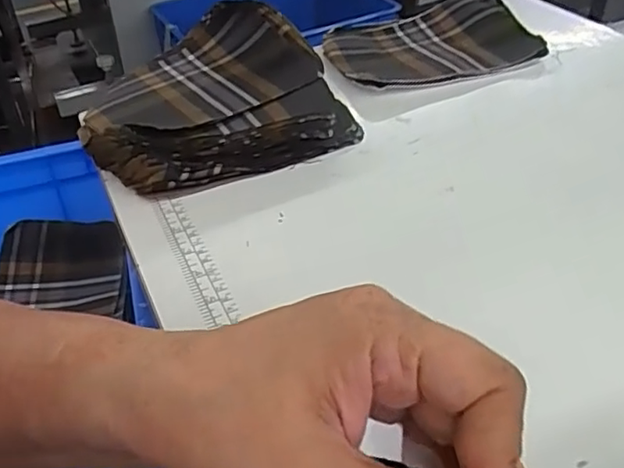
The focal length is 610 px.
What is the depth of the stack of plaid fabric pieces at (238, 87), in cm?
53.2
